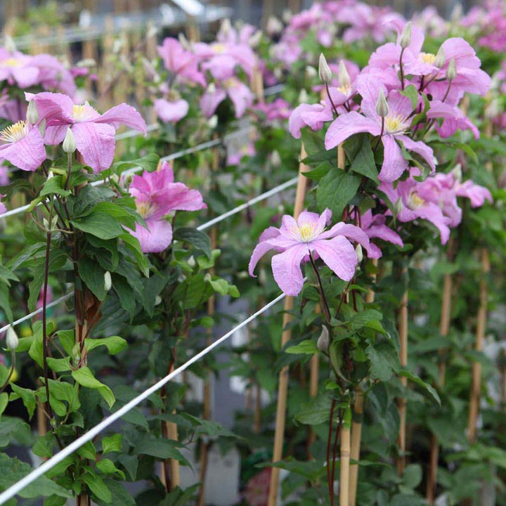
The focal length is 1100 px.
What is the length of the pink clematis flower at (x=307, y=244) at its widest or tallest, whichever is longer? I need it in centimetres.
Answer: 12.0 cm
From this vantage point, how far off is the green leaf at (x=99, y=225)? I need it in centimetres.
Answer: 105.7 cm
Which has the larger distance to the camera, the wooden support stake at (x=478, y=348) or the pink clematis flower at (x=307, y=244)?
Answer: the wooden support stake
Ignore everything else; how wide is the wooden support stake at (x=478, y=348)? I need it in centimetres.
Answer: 1.1 cm
